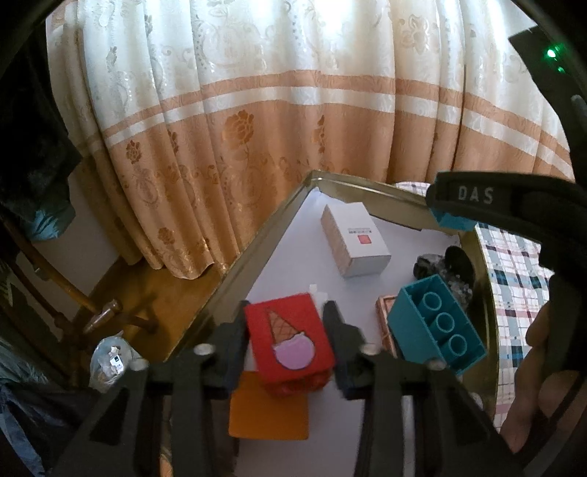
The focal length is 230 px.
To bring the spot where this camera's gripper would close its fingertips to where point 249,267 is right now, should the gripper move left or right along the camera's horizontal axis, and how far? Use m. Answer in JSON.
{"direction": "left", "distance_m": 0.029}

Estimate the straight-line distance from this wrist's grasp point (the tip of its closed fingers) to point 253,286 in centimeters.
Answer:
6.3

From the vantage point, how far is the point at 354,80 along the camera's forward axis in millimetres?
314

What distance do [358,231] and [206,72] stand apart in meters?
0.42

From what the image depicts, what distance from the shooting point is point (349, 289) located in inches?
7.20

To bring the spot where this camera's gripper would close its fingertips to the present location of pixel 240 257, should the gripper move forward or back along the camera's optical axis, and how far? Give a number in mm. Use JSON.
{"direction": "forward", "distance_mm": 24}

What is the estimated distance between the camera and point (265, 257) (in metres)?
0.19

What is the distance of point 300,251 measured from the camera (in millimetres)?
210

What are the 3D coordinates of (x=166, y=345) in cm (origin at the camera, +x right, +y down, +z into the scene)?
(-47.4, 37.0, 73.8)

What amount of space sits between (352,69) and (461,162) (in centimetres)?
26.5

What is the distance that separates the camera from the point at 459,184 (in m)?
0.07

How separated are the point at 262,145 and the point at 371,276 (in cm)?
42.2

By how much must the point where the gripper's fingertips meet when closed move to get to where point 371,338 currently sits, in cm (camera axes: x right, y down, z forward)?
(6.3, 3.0, 2.0)

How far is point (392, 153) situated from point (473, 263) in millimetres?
291

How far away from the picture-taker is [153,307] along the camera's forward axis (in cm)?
85.6

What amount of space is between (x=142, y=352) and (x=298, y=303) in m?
0.94

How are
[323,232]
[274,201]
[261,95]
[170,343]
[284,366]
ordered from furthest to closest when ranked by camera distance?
[170,343]
[274,201]
[261,95]
[323,232]
[284,366]

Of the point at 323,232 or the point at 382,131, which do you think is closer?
the point at 323,232

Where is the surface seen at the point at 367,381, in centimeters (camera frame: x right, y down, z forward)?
(2.8, 4.5, 6.5)

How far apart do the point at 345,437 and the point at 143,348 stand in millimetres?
924

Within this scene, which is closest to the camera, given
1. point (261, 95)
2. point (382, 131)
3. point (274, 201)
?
point (382, 131)

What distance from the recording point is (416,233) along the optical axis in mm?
229

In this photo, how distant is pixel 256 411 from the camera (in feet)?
0.29

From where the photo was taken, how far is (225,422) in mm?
93

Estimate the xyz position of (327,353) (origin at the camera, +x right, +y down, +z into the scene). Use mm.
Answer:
(16, 41, 83)

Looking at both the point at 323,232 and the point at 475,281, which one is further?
the point at 323,232

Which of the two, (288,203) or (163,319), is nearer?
(288,203)
